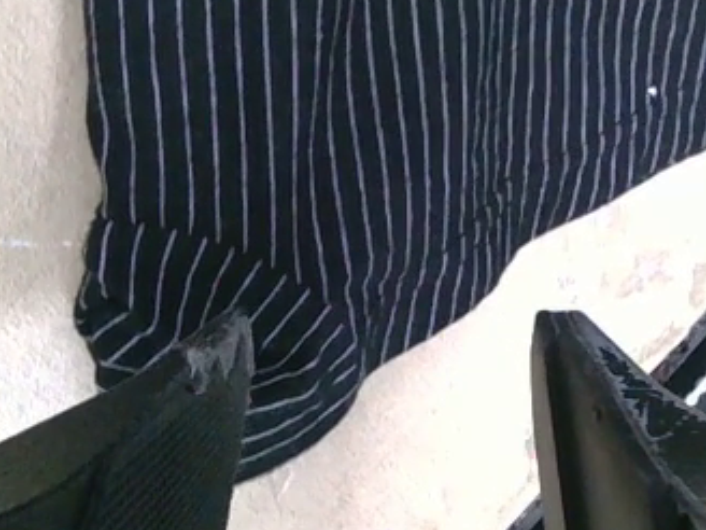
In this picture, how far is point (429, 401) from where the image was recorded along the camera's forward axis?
8.95 inches

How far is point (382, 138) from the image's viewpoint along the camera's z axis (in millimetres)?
193

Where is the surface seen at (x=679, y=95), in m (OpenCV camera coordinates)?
(0.081, -0.042, 0.220)

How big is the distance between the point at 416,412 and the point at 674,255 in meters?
0.085

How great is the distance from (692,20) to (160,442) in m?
0.169

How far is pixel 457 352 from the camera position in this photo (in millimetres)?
226

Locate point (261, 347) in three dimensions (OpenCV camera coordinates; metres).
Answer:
(-0.018, 0.016, 0.190)

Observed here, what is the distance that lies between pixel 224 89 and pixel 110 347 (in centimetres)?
5.4

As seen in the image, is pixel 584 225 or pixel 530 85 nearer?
pixel 530 85

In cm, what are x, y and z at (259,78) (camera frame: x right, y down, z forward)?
(-1.8, -3.6, 18.0)

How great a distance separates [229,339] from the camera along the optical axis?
0.133m

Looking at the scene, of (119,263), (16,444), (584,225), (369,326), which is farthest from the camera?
(584,225)

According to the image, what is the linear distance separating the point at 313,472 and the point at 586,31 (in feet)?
0.392

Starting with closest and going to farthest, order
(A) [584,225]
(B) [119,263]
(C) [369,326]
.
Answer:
1. (B) [119,263]
2. (C) [369,326]
3. (A) [584,225]

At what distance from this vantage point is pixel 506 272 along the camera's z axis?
225 millimetres

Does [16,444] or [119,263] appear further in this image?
[119,263]

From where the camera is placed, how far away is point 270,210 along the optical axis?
19.0 cm

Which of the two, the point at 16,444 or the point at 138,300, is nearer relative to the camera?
the point at 16,444

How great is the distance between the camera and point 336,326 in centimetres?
19.9

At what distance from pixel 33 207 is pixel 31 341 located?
0.085ft

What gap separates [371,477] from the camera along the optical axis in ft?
0.744

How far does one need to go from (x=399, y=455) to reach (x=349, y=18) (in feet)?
0.347

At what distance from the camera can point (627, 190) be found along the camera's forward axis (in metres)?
0.229
